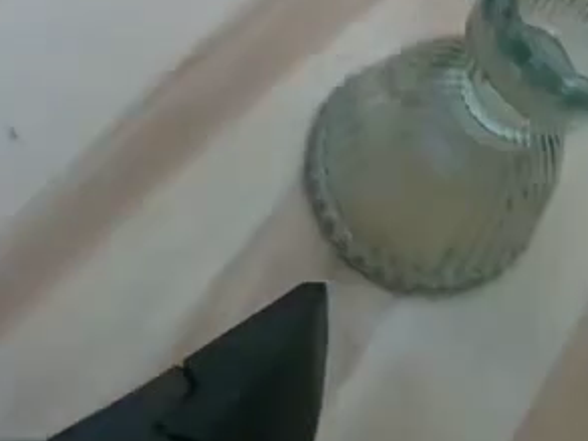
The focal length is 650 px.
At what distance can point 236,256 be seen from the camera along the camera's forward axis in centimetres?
14.9

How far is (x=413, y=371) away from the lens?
14.7 centimetres

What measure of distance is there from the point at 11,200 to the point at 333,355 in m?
0.075

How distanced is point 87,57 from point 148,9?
0.060 feet

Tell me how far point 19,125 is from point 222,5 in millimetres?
53

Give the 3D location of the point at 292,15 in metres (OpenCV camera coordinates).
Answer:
(0.000, -0.051, 0.163)

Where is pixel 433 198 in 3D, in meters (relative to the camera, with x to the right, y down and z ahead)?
(0.033, -0.005, 0.151)

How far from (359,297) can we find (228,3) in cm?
7.8

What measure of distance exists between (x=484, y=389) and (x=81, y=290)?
91mm

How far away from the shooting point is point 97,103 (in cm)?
15.3

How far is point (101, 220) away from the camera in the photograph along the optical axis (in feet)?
0.486

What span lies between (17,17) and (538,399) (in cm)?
14.8

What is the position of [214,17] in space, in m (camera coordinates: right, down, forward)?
(-0.019, -0.049, 0.161)

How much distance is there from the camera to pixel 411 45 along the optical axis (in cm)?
16.5

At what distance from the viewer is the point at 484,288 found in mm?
153

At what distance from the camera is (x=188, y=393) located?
71 millimetres

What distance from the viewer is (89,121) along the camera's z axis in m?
0.152

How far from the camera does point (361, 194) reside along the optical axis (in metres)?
0.152
